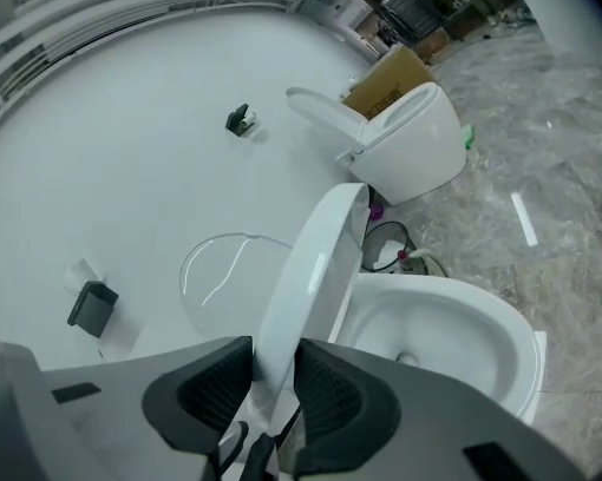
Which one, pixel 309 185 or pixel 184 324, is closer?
pixel 184 324

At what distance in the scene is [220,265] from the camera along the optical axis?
453 millimetres

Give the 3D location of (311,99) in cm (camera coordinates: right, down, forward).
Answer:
(9.1, -93.0, 101.5)

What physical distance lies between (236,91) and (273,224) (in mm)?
1010

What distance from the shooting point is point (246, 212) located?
2.699 feet

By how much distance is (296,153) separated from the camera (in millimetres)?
1098

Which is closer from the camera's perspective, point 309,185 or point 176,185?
point 176,185

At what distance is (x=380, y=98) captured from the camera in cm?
115.5

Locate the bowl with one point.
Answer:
(449, 335)

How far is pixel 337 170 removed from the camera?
1.266 m

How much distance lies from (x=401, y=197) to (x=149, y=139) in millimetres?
1458

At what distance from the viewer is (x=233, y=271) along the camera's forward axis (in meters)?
0.461

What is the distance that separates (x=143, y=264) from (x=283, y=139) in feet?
3.467

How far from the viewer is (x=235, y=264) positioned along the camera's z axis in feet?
1.539

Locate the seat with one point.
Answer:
(312, 269)

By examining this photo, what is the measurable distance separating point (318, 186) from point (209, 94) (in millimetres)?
931

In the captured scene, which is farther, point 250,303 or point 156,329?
point 156,329

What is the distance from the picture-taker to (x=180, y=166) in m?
0.693

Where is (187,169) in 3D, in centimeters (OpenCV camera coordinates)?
(-53.0, -35.0, 71.0)
